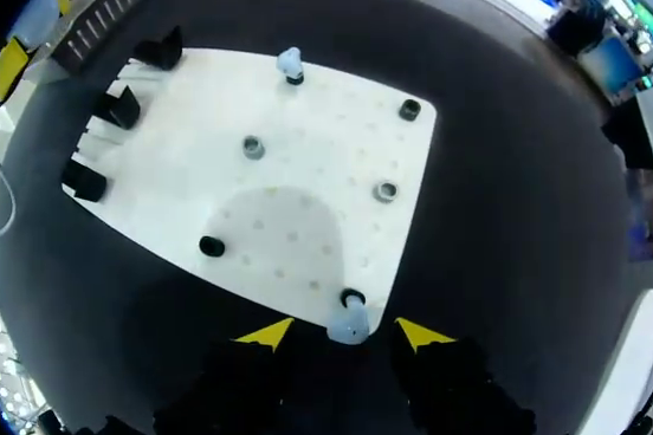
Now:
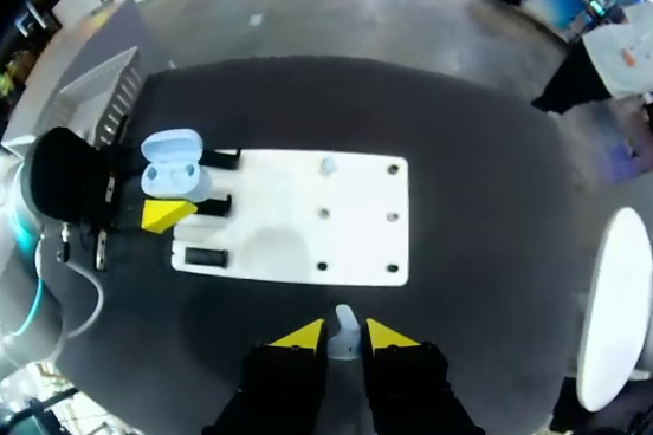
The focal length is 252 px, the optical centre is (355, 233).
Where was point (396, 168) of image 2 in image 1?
[417, 108]
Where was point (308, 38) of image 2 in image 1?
hidden
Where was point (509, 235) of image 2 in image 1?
[566, 287]
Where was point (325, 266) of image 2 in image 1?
[220, 247]
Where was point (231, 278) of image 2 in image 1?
[104, 222]
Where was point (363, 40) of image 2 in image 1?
hidden
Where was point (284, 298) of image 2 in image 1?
[150, 281]
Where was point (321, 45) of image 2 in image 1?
hidden
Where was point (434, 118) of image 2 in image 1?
[490, 76]
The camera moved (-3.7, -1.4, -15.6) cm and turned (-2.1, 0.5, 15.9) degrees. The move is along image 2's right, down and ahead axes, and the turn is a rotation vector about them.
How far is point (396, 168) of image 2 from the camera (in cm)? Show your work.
Match in image 1: (417, 108)
Lens distortion: too large to triangulate
Estimated depth ≈ 29.9 cm
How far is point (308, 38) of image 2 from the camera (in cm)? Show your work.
Match in image 1: hidden, so can't triangulate
Estimated depth ≈ 115.0 cm
